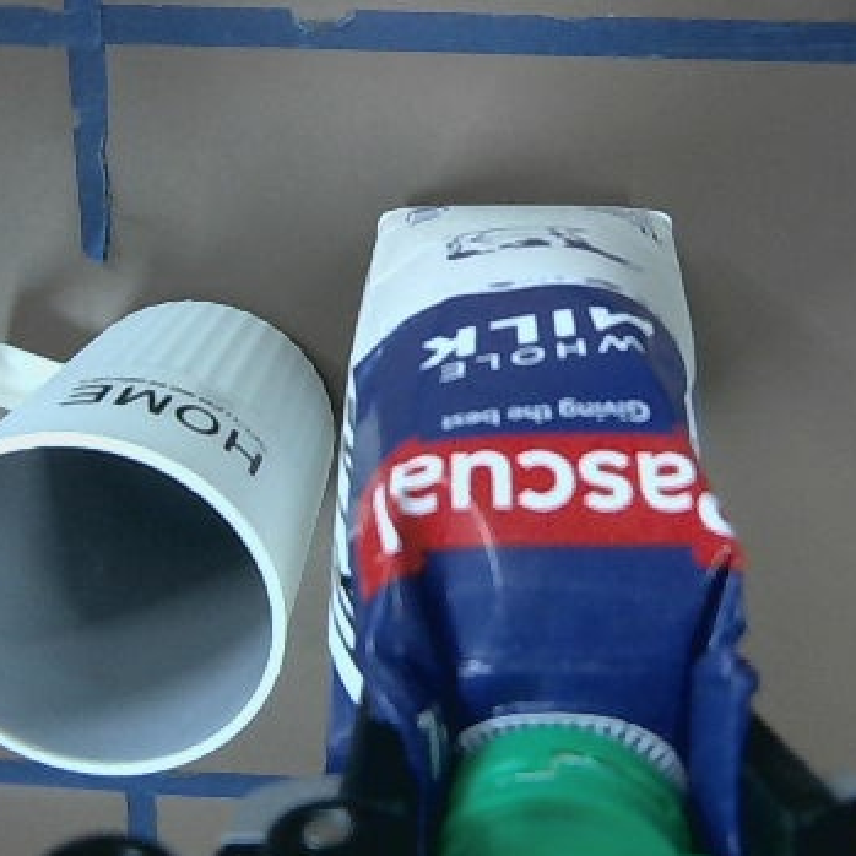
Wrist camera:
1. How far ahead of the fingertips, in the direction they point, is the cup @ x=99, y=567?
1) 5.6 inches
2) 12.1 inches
1
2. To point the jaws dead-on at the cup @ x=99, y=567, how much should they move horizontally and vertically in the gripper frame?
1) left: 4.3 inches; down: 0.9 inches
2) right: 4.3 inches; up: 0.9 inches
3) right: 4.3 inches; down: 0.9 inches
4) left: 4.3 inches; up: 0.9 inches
1
